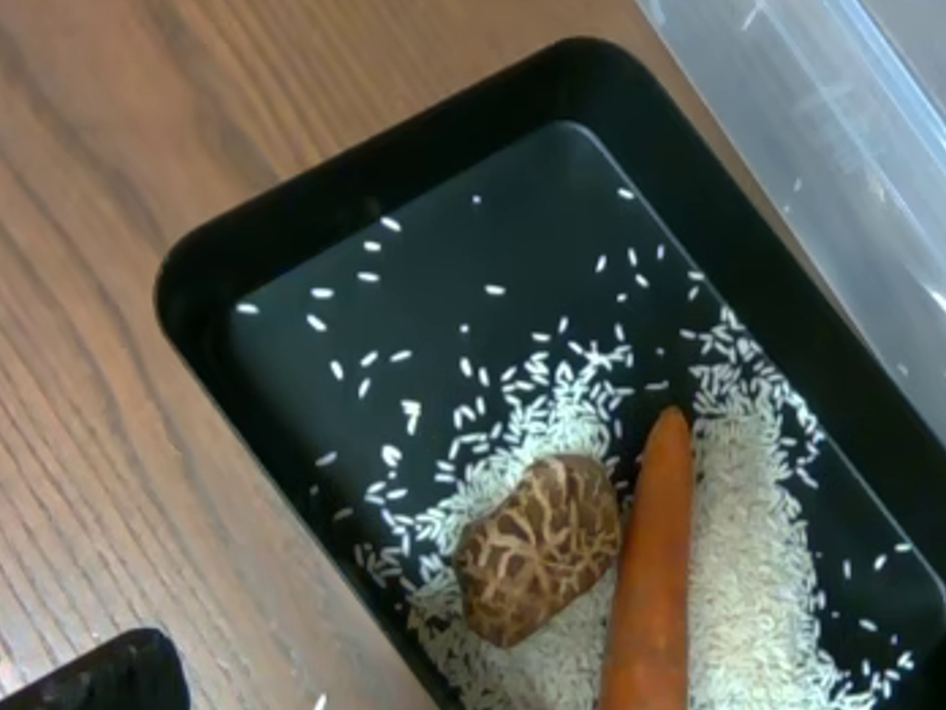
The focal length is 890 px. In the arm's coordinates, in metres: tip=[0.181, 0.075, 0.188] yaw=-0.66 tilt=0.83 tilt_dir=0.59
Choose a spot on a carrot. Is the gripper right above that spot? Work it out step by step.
Carrot: at (642, 697)
Where the gripper would land: (402, 659)
Error right in the picture ~ 0.071 m
Error up in the picture ~ -0.010 m
Picture right, in the arm's axes = (cos(yaw), sin(yaw)) = (cos(-0.66), sin(-0.66)) = (0.790, -0.613)
Picture up, in the arm's axes = (-sin(yaw), cos(yaw)) = (0.613, 0.790)
Move = error right * picture right + error up * picture up = 0.071 * (0.790, -0.613) + (-0.010) * (0.613, 0.790) = (0.050, -0.051) m
Goal = tip + move = (0.181, 0.075) + (0.050, -0.051) = (0.231, 0.024) m
Length of the move = sqrt(0.050**2 + (-0.051)**2) = 0.071 m
Lined up (within 0.02 m)? 0.071 >= 0.02, so no
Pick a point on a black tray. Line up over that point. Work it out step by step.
Black tray: at (564, 131)
Where the gripper would land: (402, 659)
Error right in the picture ~ 0.050 m
Error up in the picture ~ 0.197 m
Picture right, in the arm's axes = (cos(yaw), sin(yaw)) = (cos(-0.66), sin(-0.66)) = (0.790, -0.613)
Picture up, in the arm's axes = (-sin(yaw), cos(yaw)) = (0.613, 0.790)
Move = error right * picture right + error up * picture up = 0.050 * (0.790, -0.613) + 0.197 * (0.613, 0.790) = (0.160, 0.125) m
Goal = tip + move = (0.181, 0.075) + (0.160, 0.125) = (0.341, 0.200) m
Length of the move = sqrt(0.160**2 + 0.125**2) = 0.203 m
Lined up already (within 0.02 m)? 0.203 >= 0.02, so no
